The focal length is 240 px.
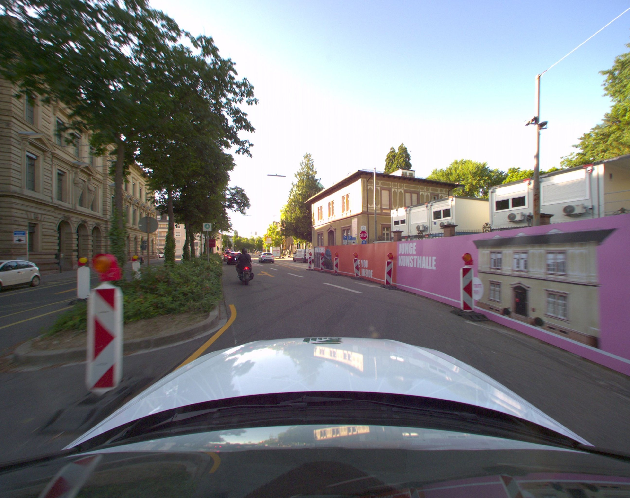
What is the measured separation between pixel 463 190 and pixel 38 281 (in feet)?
186

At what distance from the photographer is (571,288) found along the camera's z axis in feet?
11.7

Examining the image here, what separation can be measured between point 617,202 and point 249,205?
24599mm

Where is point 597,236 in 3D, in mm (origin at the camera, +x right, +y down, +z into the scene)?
(3768, -146, 3190)

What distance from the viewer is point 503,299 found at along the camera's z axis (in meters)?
4.88

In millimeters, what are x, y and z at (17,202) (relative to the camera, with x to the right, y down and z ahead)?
(-20793, -3034, 16226)

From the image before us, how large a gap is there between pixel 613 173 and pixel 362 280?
13515 mm

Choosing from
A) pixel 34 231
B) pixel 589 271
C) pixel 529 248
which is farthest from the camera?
pixel 34 231

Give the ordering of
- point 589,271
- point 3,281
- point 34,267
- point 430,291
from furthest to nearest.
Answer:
1. point 34,267
2. point 3,281
3. point 430,291
4. point 589,271

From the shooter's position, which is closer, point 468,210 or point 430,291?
point 430,291

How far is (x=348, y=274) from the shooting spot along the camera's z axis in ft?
49.8

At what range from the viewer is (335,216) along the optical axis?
33453 mm

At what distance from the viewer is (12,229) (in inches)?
559

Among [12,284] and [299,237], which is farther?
[299,237]

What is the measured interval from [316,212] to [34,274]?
3198cm

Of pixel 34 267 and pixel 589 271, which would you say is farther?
pixel 34 267

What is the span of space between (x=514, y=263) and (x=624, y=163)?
13905 millimetres

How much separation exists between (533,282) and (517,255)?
58cm

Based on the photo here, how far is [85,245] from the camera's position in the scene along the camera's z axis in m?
25.0

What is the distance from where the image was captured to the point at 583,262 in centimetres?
337

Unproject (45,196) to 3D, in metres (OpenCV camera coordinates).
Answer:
(-21.91, -4.02, 18.89)

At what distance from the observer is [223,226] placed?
33423 mm

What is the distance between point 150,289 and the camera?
635 cm
